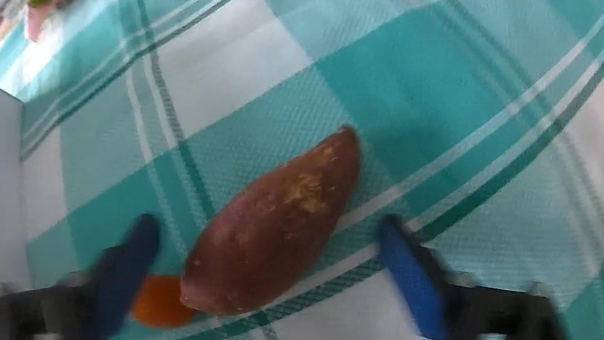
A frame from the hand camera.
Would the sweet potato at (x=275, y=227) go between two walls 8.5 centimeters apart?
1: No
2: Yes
2
